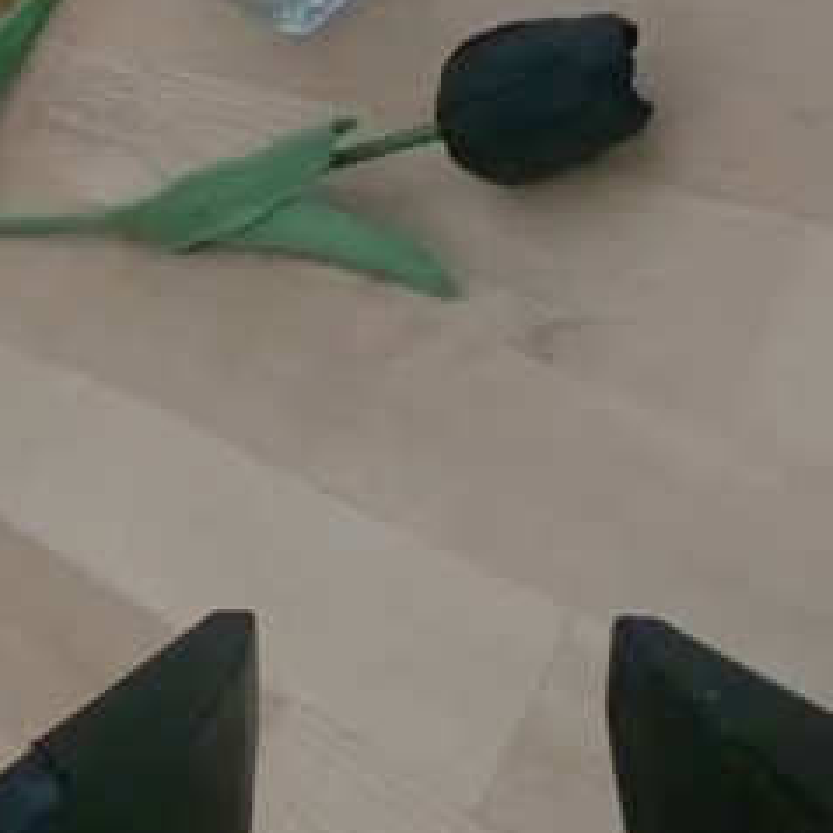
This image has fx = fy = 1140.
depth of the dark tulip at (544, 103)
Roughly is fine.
From the viewpoint of this photo, the dark tulip at (544, 103) is 24 cm away.
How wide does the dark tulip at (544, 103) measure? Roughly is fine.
To grasp the dark tulip at (544, 103), the gripper must open about 4 cm.
